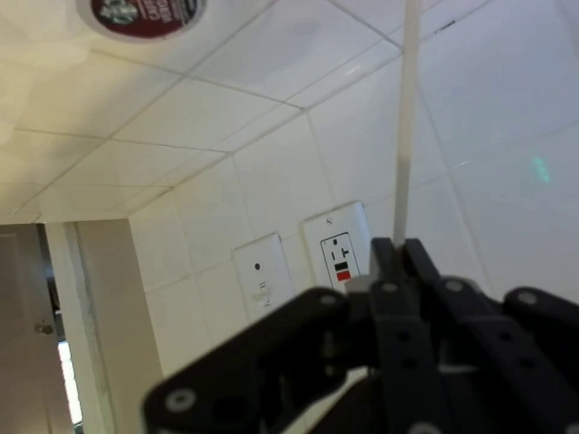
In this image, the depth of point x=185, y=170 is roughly 52.9 centimetres.
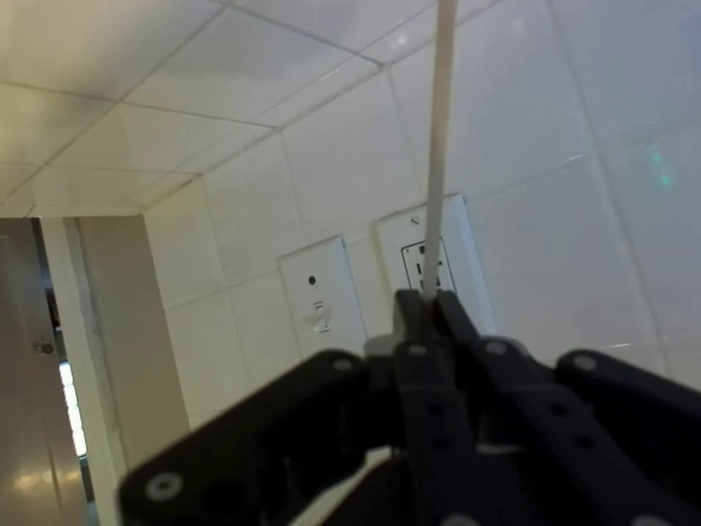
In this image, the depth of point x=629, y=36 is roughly 29.8 centimetres.
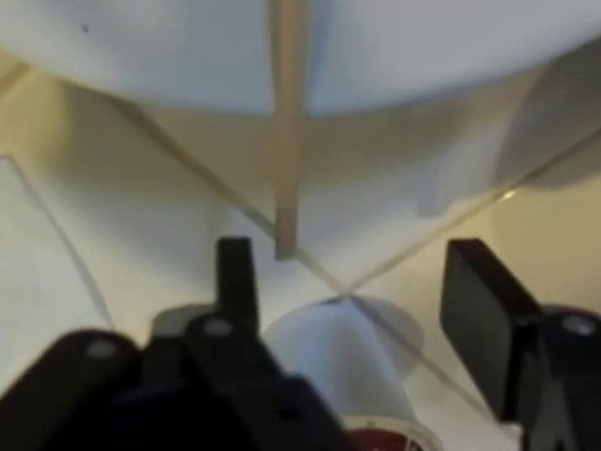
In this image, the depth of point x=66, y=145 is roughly 18.6 centimetres.
